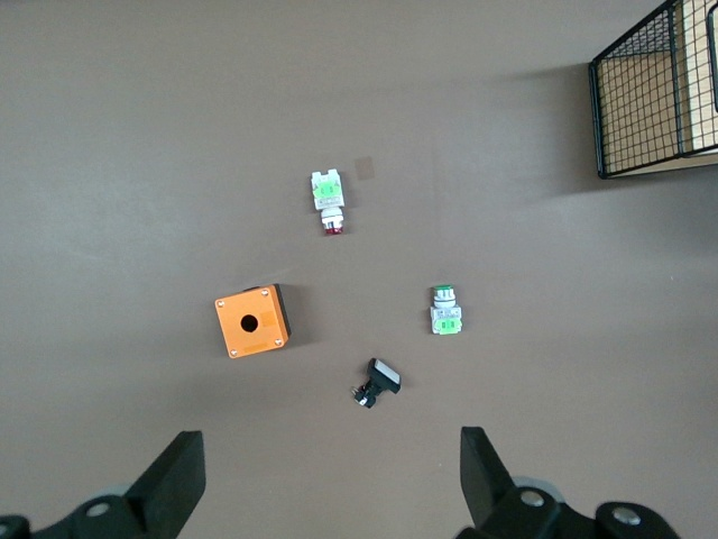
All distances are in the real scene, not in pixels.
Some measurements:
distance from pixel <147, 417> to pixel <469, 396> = 46 cm
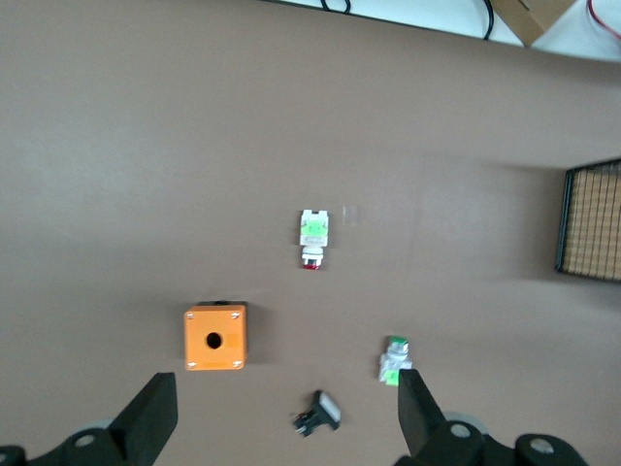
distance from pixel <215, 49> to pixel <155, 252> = 30 cm
